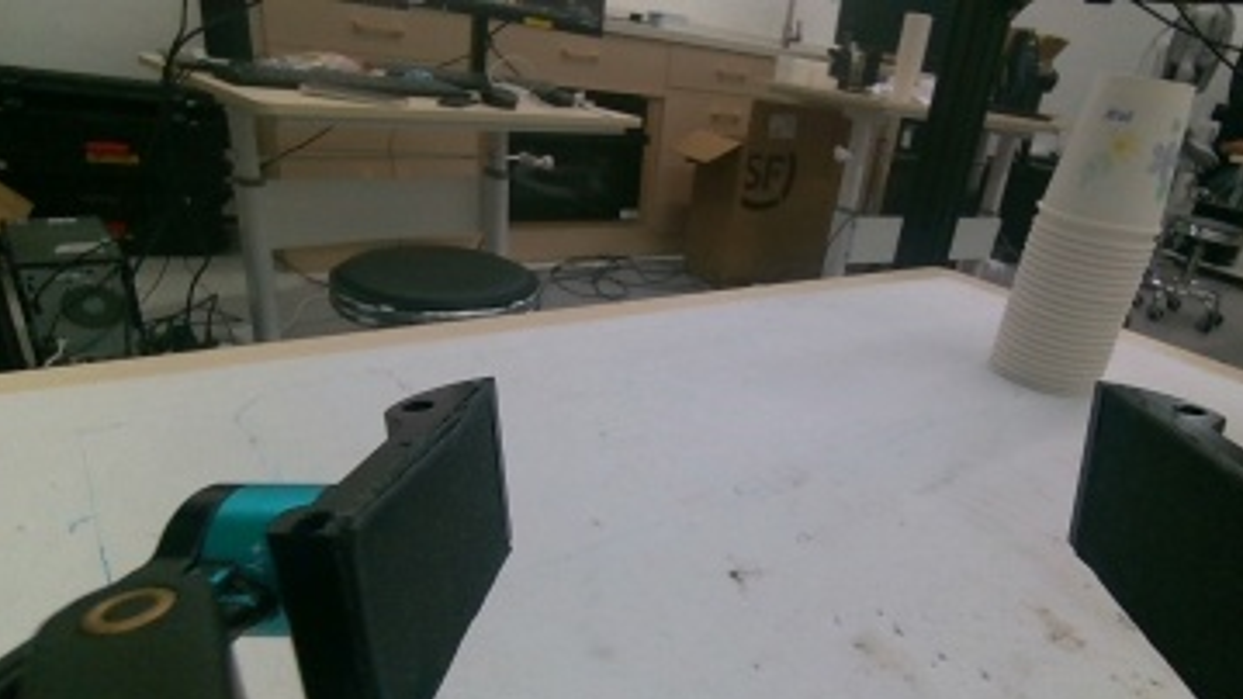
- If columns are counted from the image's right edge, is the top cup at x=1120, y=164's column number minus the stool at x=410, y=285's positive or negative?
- negative
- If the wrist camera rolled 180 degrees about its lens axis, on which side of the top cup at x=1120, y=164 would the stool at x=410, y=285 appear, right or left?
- right
